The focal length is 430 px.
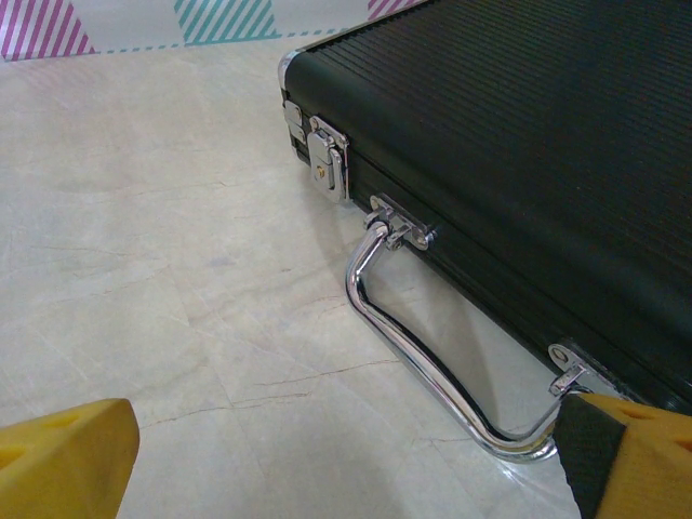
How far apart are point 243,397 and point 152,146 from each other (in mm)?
194

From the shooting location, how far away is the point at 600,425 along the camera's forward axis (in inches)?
3.10

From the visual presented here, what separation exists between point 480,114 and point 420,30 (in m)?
0.077

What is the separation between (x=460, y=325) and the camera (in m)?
0.181

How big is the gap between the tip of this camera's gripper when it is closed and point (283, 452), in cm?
7.3

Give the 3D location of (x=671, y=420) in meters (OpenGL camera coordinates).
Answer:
(0.059, -0.029, -0.076)

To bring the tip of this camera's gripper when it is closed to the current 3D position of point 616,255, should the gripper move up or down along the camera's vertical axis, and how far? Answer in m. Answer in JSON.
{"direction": "up", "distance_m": 0.037}

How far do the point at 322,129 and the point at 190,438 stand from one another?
0.141 metres

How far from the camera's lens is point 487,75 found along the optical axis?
0.182m

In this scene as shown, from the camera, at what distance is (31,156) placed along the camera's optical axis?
0.283 meters

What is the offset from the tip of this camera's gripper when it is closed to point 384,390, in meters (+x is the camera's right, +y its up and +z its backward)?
(0.016, -0.016, -0.073)

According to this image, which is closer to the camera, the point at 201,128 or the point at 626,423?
the point at 626,423

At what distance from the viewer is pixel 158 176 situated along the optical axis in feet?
0.853

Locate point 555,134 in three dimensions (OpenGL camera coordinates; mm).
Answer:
(78, 46, -154)

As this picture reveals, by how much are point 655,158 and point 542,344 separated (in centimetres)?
7.4

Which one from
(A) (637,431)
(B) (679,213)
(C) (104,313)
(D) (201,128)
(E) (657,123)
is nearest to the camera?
(A) (637,431)

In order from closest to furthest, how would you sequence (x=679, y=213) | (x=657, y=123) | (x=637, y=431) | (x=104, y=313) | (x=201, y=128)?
(x=637, y=431)
(x=679, y=213)
(x=657, y=123)
(x=104, y=313)
(x=201, y=128)

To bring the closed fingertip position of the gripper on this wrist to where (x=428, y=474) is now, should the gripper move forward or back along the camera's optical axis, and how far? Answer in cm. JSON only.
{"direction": "forward", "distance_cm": 5.3}

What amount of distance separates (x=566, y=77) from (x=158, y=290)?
0.206m

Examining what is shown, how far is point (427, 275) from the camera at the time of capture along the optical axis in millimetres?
199

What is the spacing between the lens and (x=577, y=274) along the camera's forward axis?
0.408ft

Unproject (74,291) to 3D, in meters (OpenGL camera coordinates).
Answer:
(-0.131, -0.015, -0.207)

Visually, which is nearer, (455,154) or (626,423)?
(626,423)

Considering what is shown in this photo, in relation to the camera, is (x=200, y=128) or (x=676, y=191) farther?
(x=200, y=128)

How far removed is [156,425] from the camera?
0.534 feet

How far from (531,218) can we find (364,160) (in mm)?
78

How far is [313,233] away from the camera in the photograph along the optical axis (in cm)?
22.2
